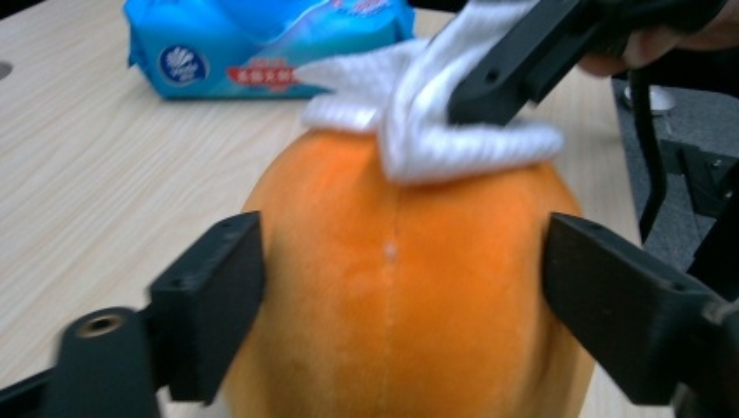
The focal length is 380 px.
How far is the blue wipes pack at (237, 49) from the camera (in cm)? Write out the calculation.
Actual size: about 17.1 cm
Opposite edges: (129, 49), (370, 49)
Size in the image = 370 - 129 = 241 px
Distance = focal length * actual size / size in the image = 380 * 17.1 / 241 = 27.0 cm
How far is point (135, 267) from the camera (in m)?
0.198
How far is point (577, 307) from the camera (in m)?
0.079
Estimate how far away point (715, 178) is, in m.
1.128
